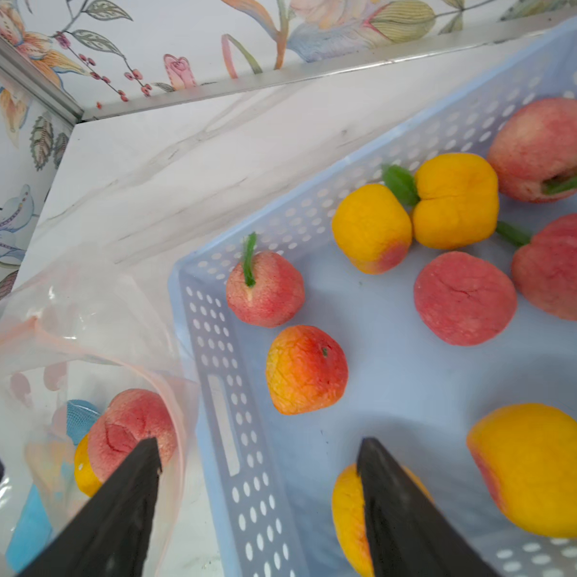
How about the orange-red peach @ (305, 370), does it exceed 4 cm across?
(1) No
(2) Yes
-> 2
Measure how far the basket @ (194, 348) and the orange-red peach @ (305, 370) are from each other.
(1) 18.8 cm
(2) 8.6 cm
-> 2
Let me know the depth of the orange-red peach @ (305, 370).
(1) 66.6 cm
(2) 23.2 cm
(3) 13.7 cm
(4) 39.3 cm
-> 2
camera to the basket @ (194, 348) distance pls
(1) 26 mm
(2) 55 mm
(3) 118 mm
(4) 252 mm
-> 4
